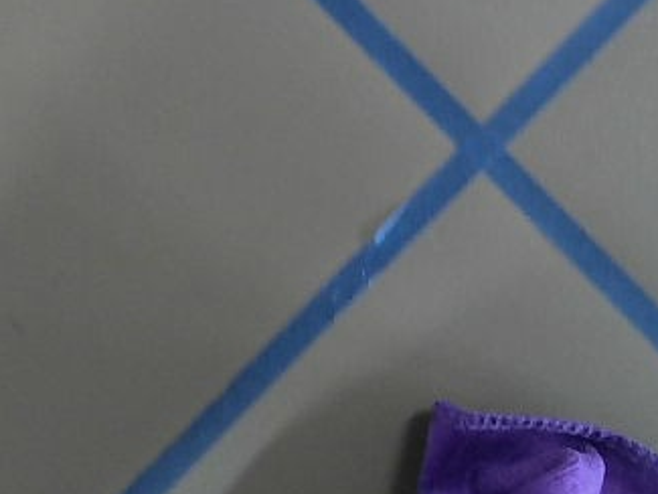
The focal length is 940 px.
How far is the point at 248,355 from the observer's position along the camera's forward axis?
0.957 ft

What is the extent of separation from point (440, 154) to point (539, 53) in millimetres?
44

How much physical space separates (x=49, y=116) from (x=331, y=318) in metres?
0.105

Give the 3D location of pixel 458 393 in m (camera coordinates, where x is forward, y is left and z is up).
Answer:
(0.292, -0.041, -0.046)

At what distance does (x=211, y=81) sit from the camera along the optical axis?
291 millimetres

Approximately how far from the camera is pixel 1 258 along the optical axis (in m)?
0.292

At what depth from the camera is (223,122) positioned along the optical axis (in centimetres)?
29.1

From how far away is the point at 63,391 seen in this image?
0.292 meters

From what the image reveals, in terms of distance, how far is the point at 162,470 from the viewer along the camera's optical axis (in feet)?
0.958

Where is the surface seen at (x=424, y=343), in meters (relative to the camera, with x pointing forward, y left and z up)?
(0.292, -0.030, -0.030)

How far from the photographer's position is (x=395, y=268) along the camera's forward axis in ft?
0.957

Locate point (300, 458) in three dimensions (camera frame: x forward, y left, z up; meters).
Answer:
(0.292, 0.009, -0.066)

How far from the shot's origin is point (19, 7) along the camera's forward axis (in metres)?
0.291

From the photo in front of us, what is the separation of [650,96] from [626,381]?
3.57 inches

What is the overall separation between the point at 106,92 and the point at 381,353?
11.6 centimetres

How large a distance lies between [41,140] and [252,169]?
0.210 feet

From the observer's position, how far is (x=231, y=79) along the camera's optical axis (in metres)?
0.291

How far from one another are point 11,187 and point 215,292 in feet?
0.227
